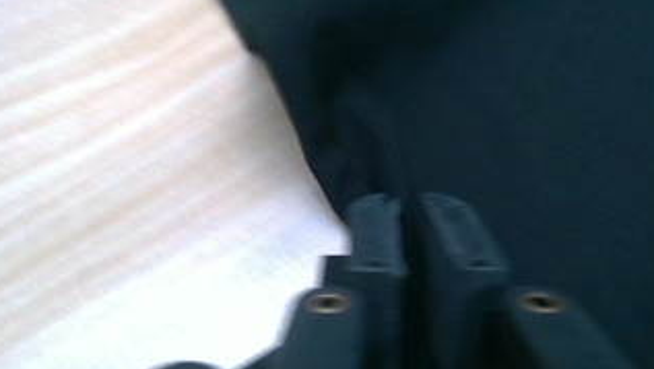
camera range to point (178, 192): 13 cm
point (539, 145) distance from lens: 12 cm
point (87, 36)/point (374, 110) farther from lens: Point (87, 36)
